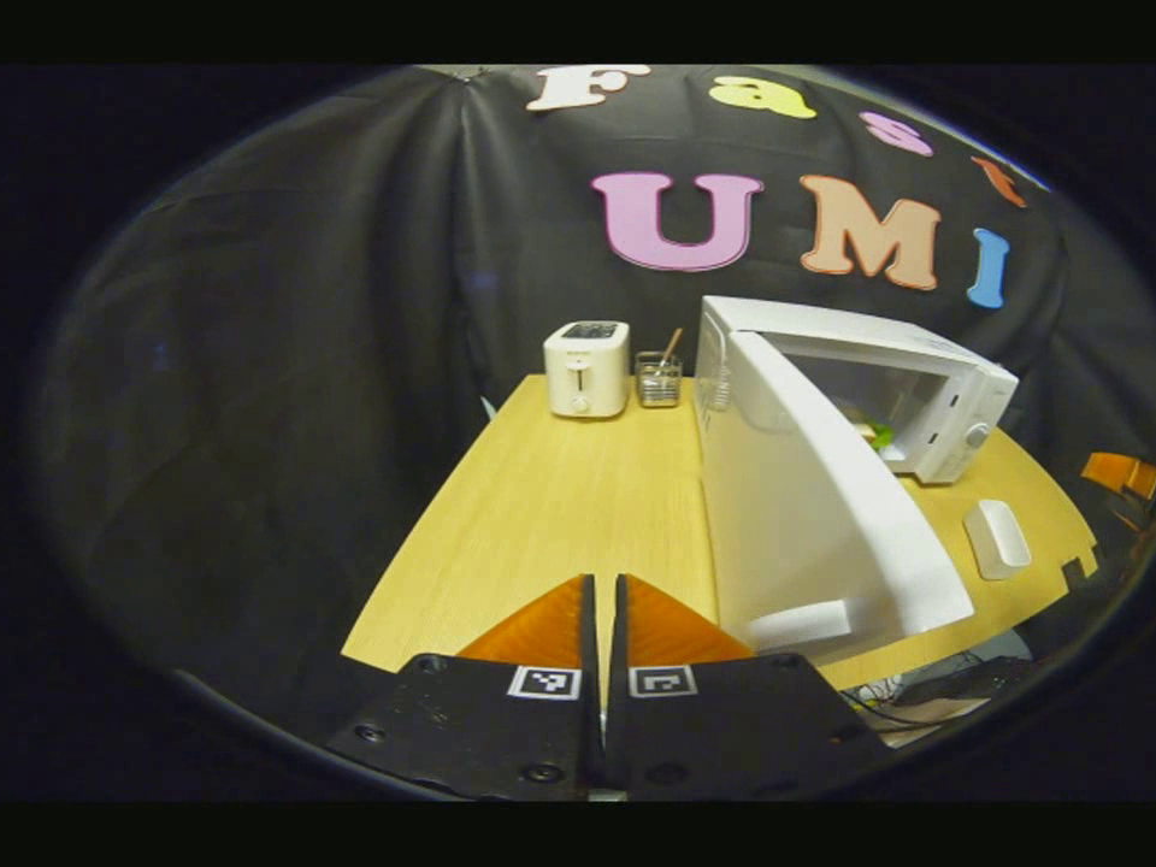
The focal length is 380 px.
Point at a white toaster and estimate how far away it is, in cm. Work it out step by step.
Position in the image: (587, 344)
Opposite edges: (545, 371), (627, 367)
Size in the image = sqrt((627 - 545)^2 + (371 - 367)^2) = 82 px
Real size ≈ 12.5 cm
Depth = focal length * real size / size in the image = 380 * 12.5 / 82 = 57.9 cm
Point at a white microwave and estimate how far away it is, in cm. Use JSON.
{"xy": [908, 387], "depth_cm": 40.2}
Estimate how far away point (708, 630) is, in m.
0.10
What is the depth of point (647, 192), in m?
0.57
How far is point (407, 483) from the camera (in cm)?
60.2
